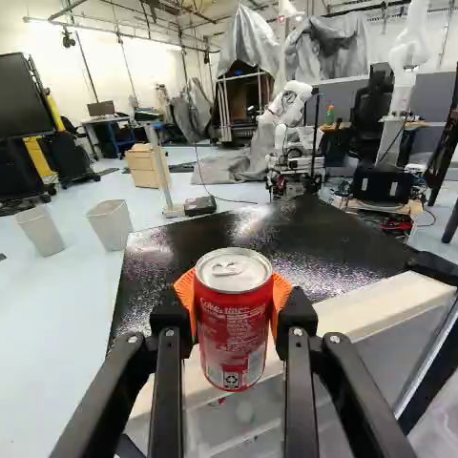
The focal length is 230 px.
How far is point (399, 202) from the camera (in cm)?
139.6
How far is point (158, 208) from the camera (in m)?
2.832
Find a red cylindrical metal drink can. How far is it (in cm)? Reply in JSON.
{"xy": [237, 312], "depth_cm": 14.2}
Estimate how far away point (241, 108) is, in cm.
514.4
